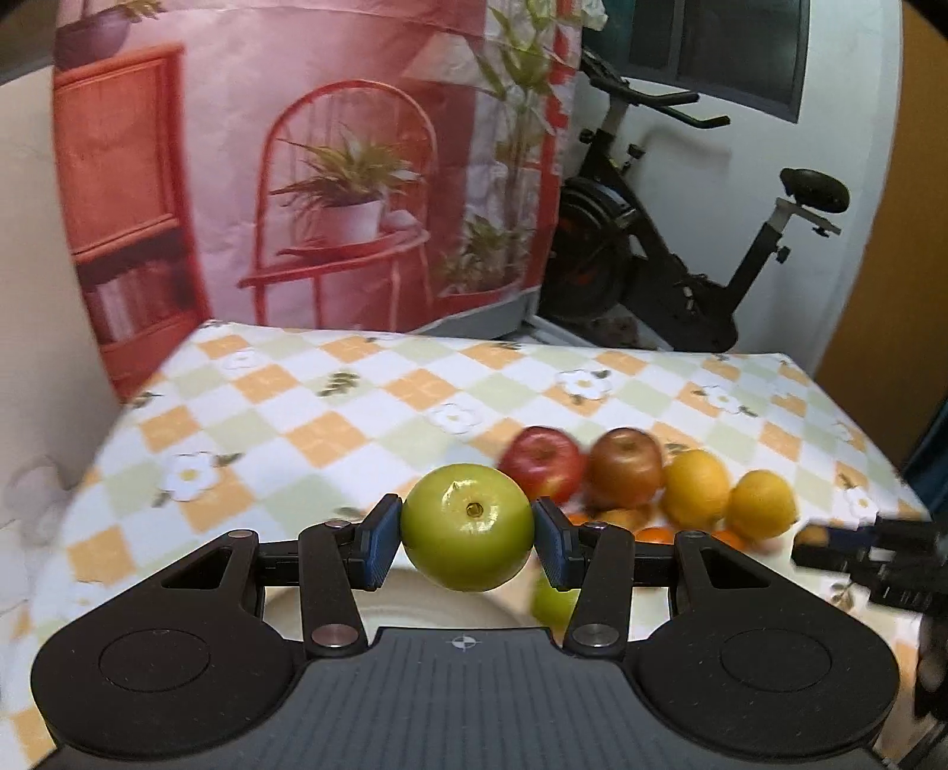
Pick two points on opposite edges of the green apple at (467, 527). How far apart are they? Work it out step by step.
Physical span ≈ 4.2 cm
Edge pixels: (467, 463), (467, 592)
Apparent span = 592 - 463 = 129 px
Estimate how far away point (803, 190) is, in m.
0.752
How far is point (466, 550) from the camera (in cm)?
12.7
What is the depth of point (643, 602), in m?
0.260
